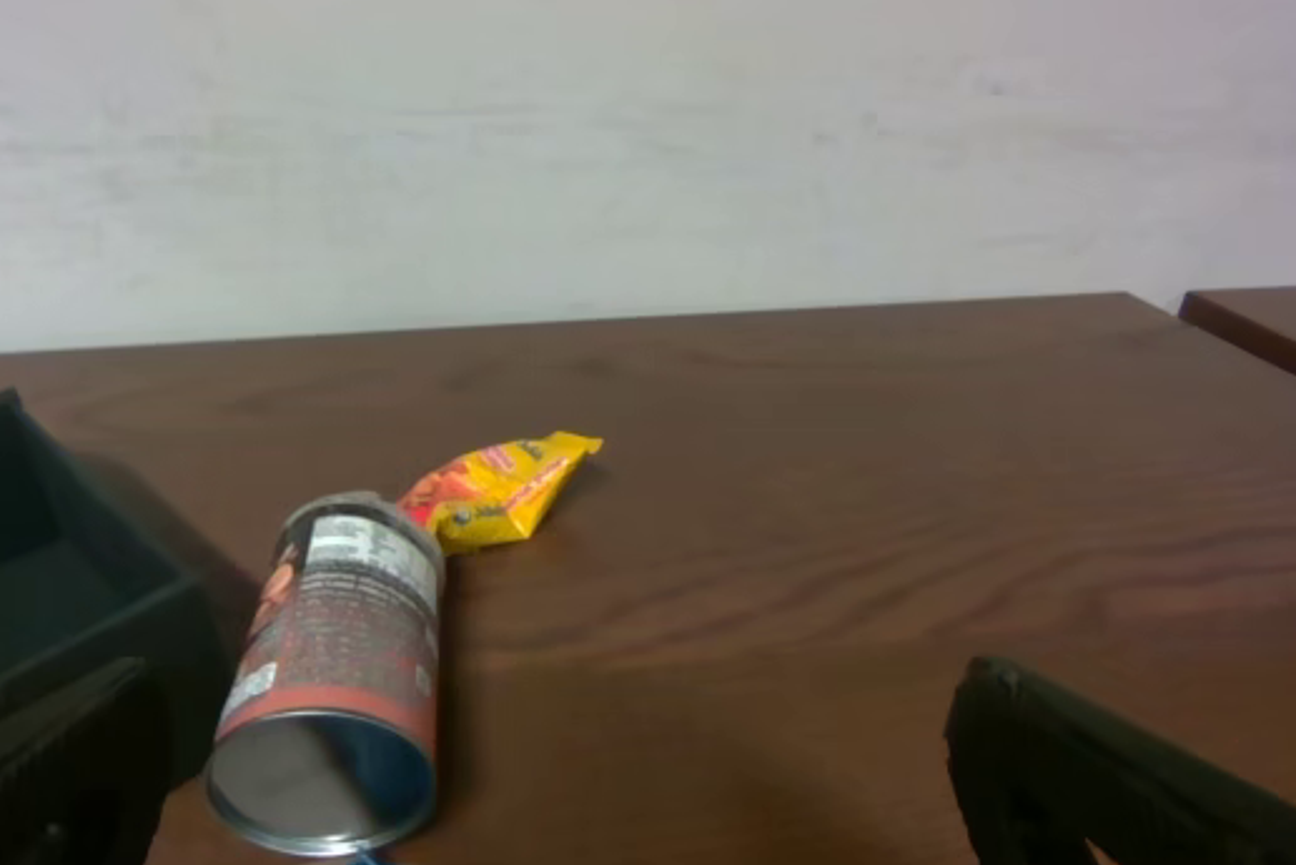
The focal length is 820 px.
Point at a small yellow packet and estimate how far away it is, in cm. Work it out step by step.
Location: (482, 500)
Edge pixels: (494, 448), (517, 540)
Size in pixels = sqrt((517 - 494)^2 + (540 - 448)^2) = 95 px
Actual size ≈ 4.7 cm
Depth = focal length * actual size / size in pixels = 820 * 4.7 / 95 = 40.6 cm
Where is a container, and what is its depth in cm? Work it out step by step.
Location: (319, 773)
Edge pixels: (238, 670), (436, 677)
Size in pixels = sqrt((436 - 238)^2 + (677 - 670)^2) = 198 px
Actual size ≈ 5.9 cm
Depth = focal length * actual size / size in pixels = 820 * 5.9 / 198 = 24.4 cm
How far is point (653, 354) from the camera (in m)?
0.56
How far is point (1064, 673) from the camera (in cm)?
31.4
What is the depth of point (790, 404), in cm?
50.1
